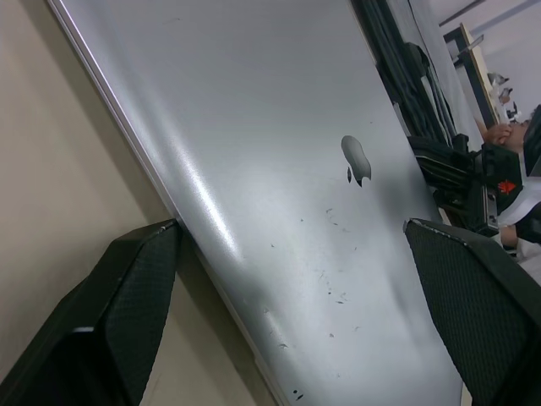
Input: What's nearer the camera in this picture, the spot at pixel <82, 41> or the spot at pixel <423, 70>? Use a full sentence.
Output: Between the spot at pixel <82, 41> and the spot at pixel <423, 70>, the lens is nearest to the spot at pixel <82, 41>.
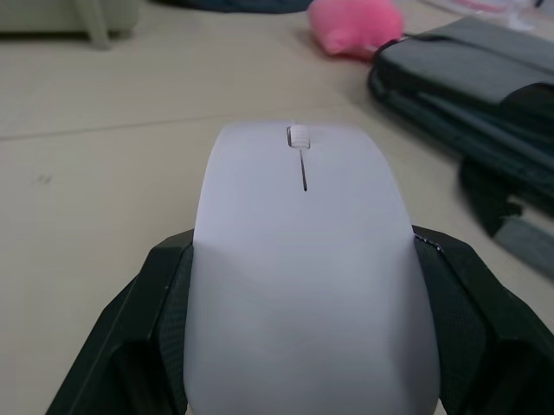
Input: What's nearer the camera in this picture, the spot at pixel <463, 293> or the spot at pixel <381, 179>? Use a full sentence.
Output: Between the spot at pixel <463, 293> and the spot at pixel <381, 179>, the lens is nearest to the spot at pixel <463, 293>.
